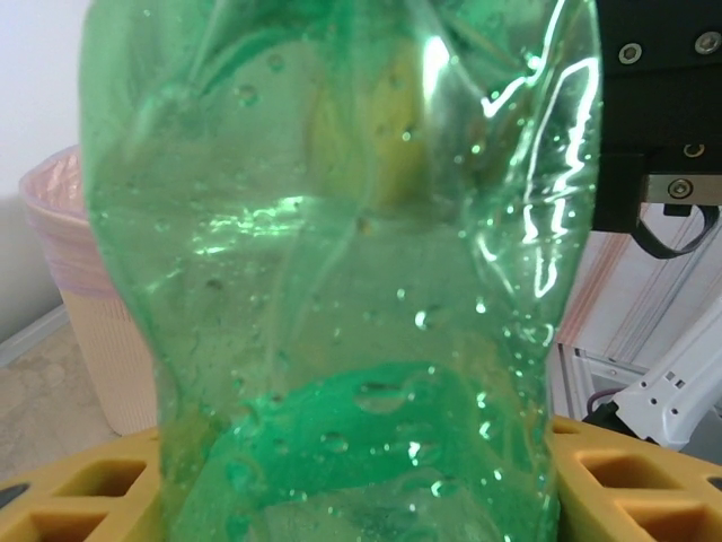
What's the distance from my viewpoint to the spot at (666, 172)? Round it.
Answer:
12 cm.
Using depth, how far is the spot at (227, 304) from the spot at (407, 401)? Round it.
Answer:
2 cm.
Which is closer to where the photo was taken from, the spot at (227, 304) or the spot at (557, 431)?
Answer:
The spot at (227, 304).
Estimate depth: the spot at (46, 445). Round it.
Answer:
49 cm.
Which one's nearer, the spot at (407, 401) or the spot at (71, 245)?
Answer:
The spot at (407, 401).
distance from the spot at (666, 172) to the spot at (363, 490)? Round it.
Answer:
13 cm.
Report the depth value at the spot at (363, 490). Round it.
Answer:
4 cm.
